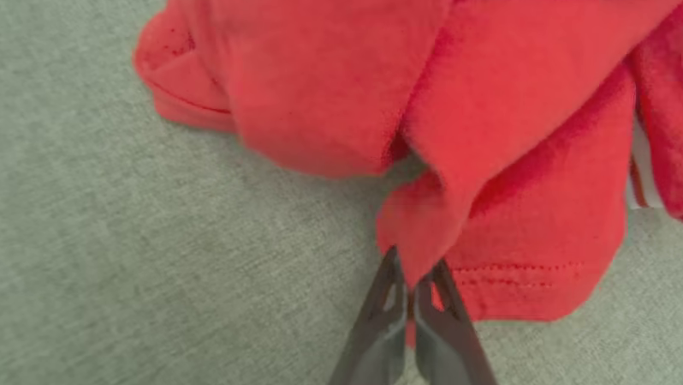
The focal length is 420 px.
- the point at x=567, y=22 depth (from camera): 3.1 inches.
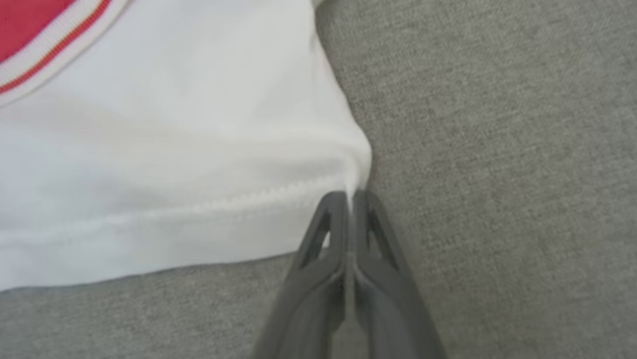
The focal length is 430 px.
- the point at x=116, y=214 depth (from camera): 4.7 inches.
